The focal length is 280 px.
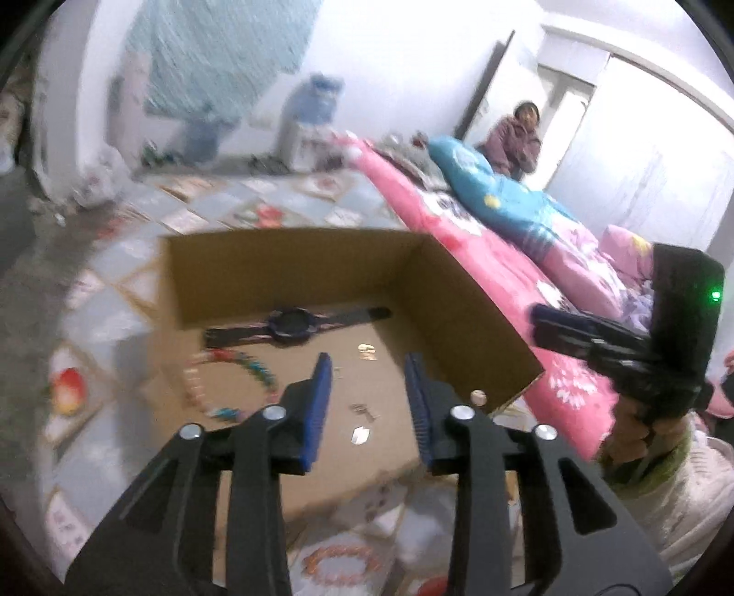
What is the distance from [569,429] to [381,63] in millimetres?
2461

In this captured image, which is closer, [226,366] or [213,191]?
[226,366]

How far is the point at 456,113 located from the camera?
2291mm

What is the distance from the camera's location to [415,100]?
2044 millimetres

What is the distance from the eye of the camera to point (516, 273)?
570 millimetres

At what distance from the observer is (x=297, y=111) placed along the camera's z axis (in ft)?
5.734

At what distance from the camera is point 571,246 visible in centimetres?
63.3

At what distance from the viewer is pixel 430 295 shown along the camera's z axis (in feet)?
1.155

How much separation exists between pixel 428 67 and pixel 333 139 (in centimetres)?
175.9

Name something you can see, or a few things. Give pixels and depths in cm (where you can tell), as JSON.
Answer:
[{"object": "beaded bracelet", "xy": [230, 385]}, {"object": "dark watch", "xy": [294, 326], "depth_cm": 29.8}]

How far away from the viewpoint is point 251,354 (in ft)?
0.882

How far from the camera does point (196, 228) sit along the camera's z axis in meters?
0.382

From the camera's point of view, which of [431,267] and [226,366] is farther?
[431,267]

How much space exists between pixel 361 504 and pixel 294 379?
14.0 centimetres

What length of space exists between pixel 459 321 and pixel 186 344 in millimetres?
305

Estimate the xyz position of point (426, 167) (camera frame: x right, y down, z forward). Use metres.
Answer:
(0.176, -0.382, 0.792)

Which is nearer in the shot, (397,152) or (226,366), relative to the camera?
(226,366)

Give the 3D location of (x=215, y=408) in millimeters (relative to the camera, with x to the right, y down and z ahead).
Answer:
(-141, 108, 215)
